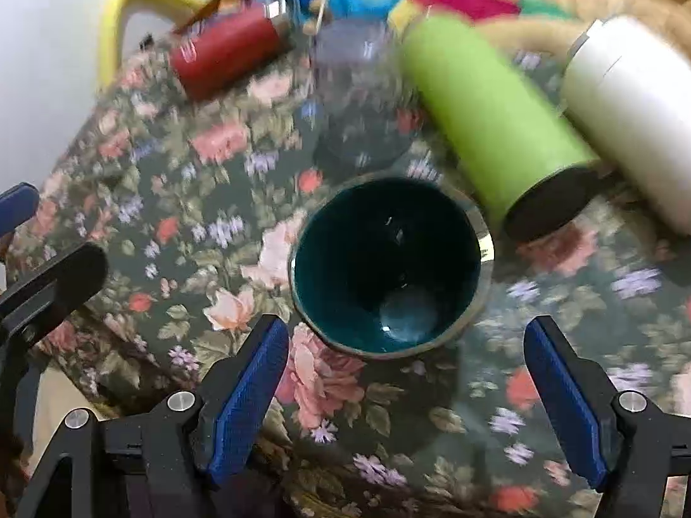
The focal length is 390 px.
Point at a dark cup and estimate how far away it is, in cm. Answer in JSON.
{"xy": [391, 263], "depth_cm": 19.6}
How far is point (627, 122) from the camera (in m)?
0.200
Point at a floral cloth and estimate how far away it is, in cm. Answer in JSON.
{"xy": [430, 463], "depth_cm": 17.5}
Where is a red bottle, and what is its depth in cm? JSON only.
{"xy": [232, 46], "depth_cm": 32.1}
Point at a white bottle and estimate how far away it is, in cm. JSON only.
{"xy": [641, 103], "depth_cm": 18.9}
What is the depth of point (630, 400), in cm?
6.8
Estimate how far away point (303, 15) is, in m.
0.559
